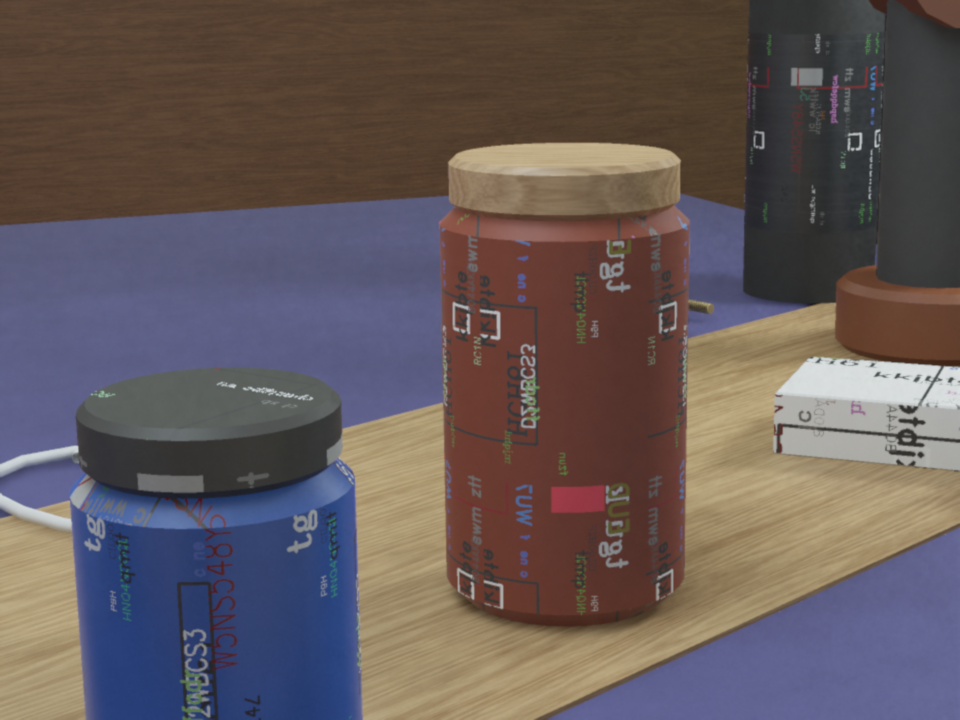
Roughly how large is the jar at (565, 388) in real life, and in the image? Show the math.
True size ≈ 14.5 cm
Edges: (565, 143), (565, 626)
Size in the image = 626 − 143 = 483 px
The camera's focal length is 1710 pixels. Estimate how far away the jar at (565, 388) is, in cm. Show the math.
Depth = focal length × true size / size in the image = 1710 × 14.5 / 483 = 51.3 cm
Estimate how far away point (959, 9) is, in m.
0.784
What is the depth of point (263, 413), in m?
0.360
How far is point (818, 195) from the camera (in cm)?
95.4
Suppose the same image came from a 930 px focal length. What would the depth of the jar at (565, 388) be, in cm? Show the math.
Depth = focal length × true size / size in the image = 930 × 14.5 / 483 = 27.9 cm
